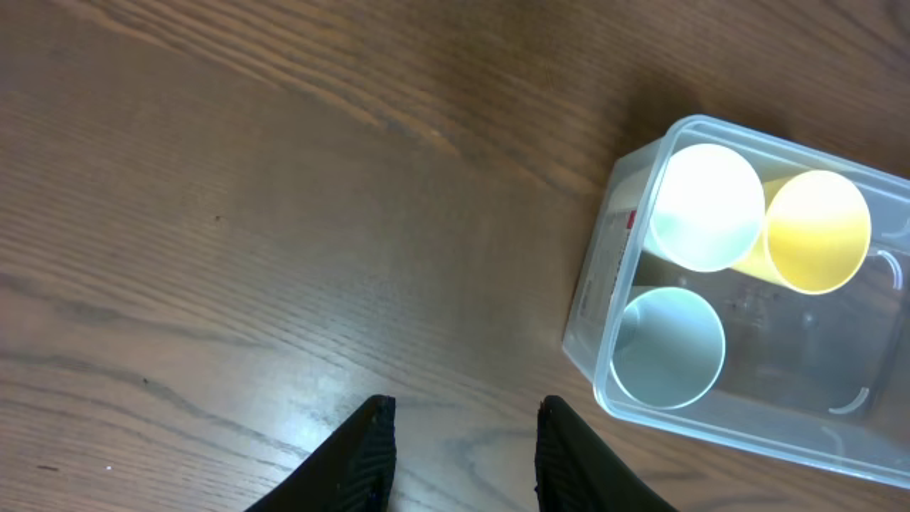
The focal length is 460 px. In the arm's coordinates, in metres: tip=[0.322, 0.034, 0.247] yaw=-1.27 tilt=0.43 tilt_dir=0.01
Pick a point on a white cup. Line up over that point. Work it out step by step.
White cup: pixel (671, 343)
Going straight down, the gripper lands at: (411, 286)
Offset right in the image ≈ 0.182 m
Offset up in the image ≈ -0.035 m
Image right, in the arm's axes = (cos(yaw), sin(yaw)) = (cos(-1.27), sin(-1.27)) = (0.296, -0.955)
Image up, in the arm's axes = (-sin(yaw), cos(yaw)) = (0.955, 0.296)
Move = offset right · image right + offset up · image up = 0.182 · (0.296, -0.955) + (-0.035) · (0.955, 0.296) = (0.020, -0.184) m
Goal = tip + move = (0.322, 0.034) + (0.020, -0.184) = (0.342, -0.150) m
Distance to move = √(0.020² + (-0.184)²) = 0.185 m
Already lined up (within 0.02 m)? 0.185 ≥ 0.02, so no
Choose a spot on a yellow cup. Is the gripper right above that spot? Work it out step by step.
Yellow cup: pixel (806, 255)
Going straight down, the gripper lands at: (411, 286)
Offset right in the image ≈ 0.251 m
Offset up in the image ≈ 0.029 m
Image right, in the arm's axes = (cos(yaw), sin(yaw)) = (cos(-1.27), sin(-1.27)) = (0.296, -0.955)
Image up, in the arm's axes = (-sin(yaw), cos(yaw)) = (0.955, 0.296)
Move = offset right · image right + offset up · image up = 0.251 · (0.296, -0.955) + 0.029 · (0.955, 0.296) = (0.102, -0.231) m
Goal = tip + move = (0.322, 0.034) + (0.102, -0.231) = (0.424, -0.197) m
Distance to move = √(0.102² + (-0.231)²) = 0.253 m
Lined up (within 0.02 m)? 0.253 ≥ 0.02, so no
